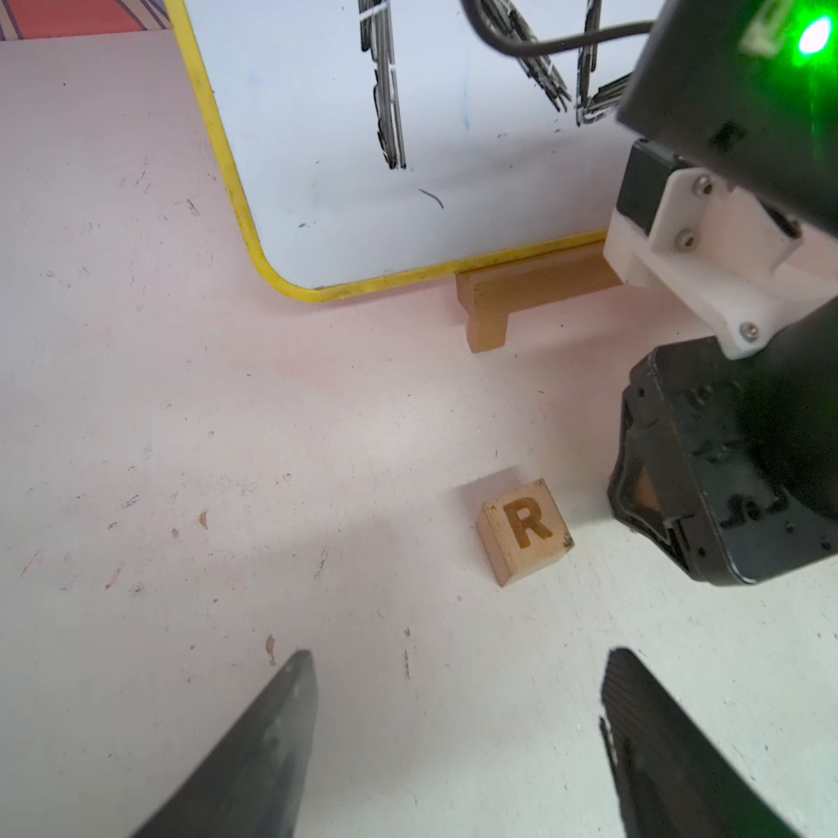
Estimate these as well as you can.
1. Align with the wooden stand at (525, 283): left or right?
right
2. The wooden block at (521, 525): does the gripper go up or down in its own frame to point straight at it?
down
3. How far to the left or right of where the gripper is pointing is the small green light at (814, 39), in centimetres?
right 4.8 centimeters
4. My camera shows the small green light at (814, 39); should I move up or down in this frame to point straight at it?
up
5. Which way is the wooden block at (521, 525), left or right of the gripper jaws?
right
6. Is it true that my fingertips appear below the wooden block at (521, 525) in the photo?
yes
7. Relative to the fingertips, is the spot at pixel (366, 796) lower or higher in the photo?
lower
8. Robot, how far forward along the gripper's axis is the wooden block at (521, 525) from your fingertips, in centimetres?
8.8 centimeters
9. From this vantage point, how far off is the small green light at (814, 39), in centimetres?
6.3 centimeters
